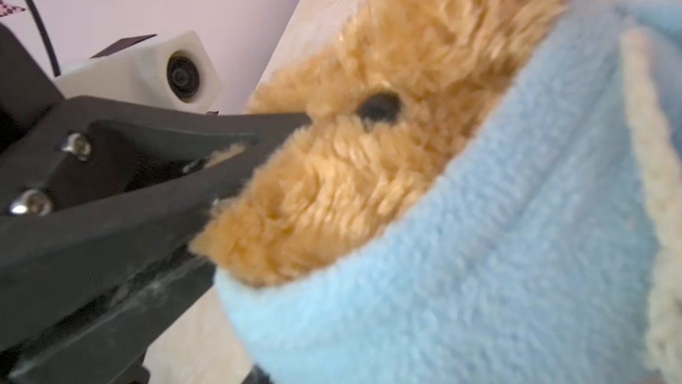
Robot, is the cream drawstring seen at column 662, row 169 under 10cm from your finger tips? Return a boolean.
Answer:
true
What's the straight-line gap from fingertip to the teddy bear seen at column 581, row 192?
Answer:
Approximately 6.8cm.
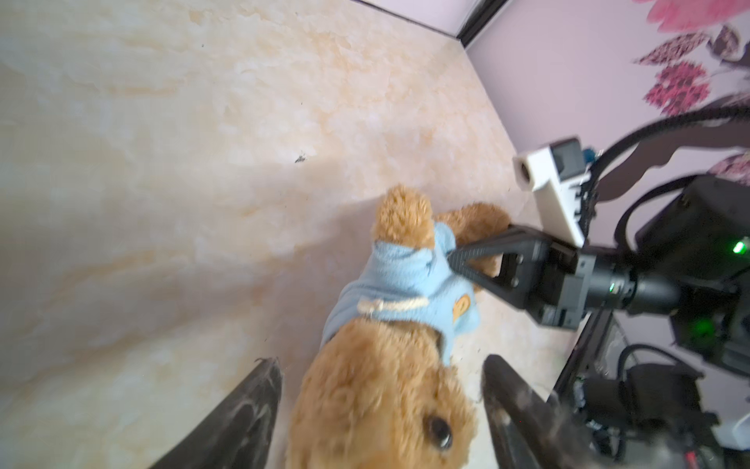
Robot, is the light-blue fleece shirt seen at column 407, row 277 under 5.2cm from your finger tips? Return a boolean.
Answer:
false
